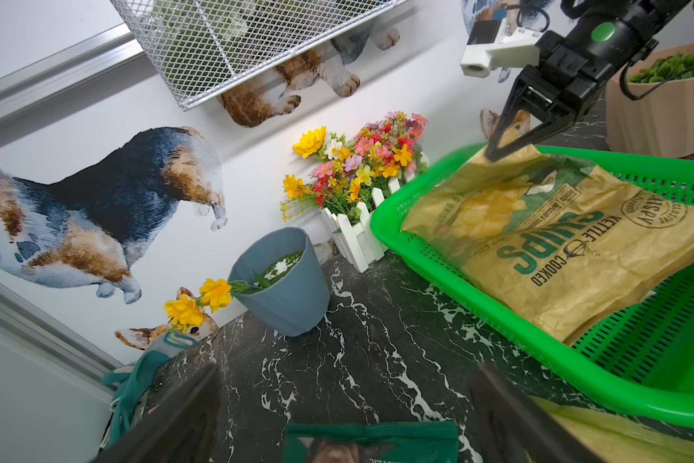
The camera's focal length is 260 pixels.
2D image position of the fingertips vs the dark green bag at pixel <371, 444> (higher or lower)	higher
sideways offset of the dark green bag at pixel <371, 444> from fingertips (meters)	right 0.023
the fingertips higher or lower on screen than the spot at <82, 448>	higher
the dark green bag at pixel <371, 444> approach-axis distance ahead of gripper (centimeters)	8.1
